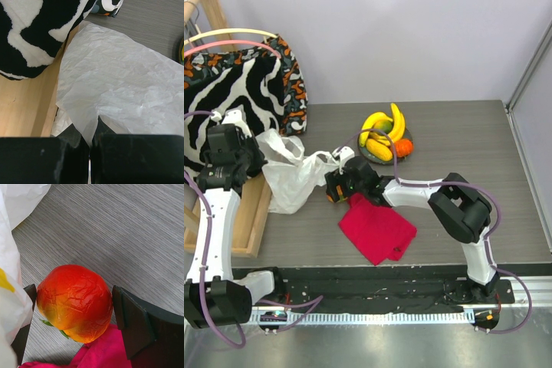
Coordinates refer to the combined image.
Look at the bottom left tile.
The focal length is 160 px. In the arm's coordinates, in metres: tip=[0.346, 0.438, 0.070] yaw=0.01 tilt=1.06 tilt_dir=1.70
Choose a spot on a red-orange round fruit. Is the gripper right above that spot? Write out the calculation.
Red-orange round fruit: pixel (75, 302)
Spot straight below the gripper: (74, 290)
Error right in the picture ≈ 0.007 m
Error up in the picture ≈ -0.010 m
Picture right, in the arm's axes = (cos(yaw), sin(yaw)) = (cos(0.01), sin(0.01)) = (1.000, 0.010)
Picture up, in the arm's axes = (-sin(yaw), cos(yaw)) = (-0.010, 1.000)
Move = error right × picture right + error up × picture up = 0.007 × (1.000, 0.010) + (-0.010) × (-0.010, 1.000) = (0.007, -0.010) m
Goal = tip + move = (0.346, 0.438) + (0.007, -0.010) = (0.353, 0.428) m
Distance to move = √(0.007² + (-0.010)²) = 0.012 m
Lined up (within 0.02 m)? 0.012 < 0.02, so yes
